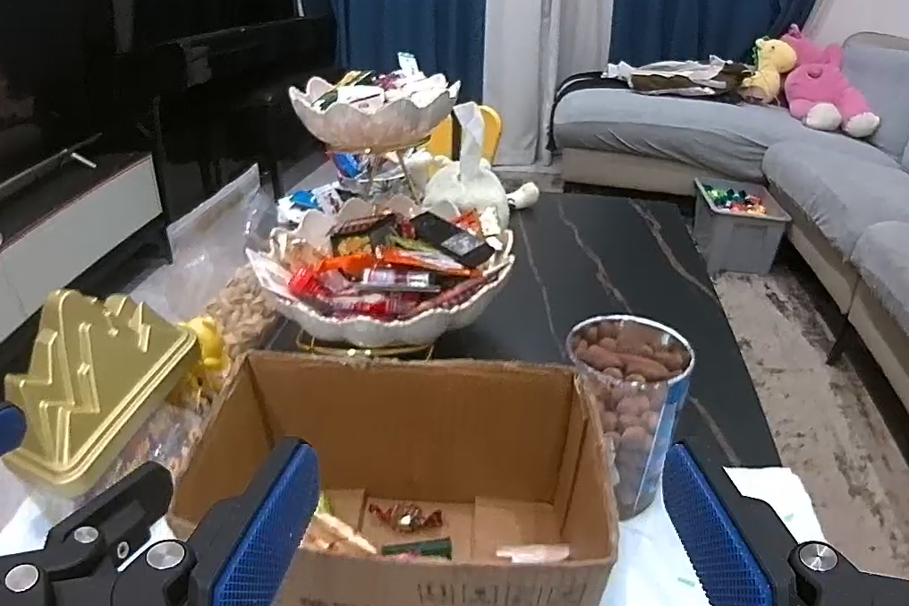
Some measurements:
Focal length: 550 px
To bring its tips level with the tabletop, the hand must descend 27.3 cm.
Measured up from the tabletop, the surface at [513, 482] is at 3.8 cm.
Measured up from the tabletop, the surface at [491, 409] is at 11.7 cm.
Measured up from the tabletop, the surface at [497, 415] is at 11.2 cm.
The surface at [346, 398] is 12.1 cm above the tabletop.
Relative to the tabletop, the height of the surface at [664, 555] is 0.0 cm.
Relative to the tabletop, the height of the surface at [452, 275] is 11.2 cm.
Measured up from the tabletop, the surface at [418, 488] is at 2.7 cm.
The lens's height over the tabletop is 36.9 cm.
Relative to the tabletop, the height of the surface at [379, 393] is 12.8 cm.
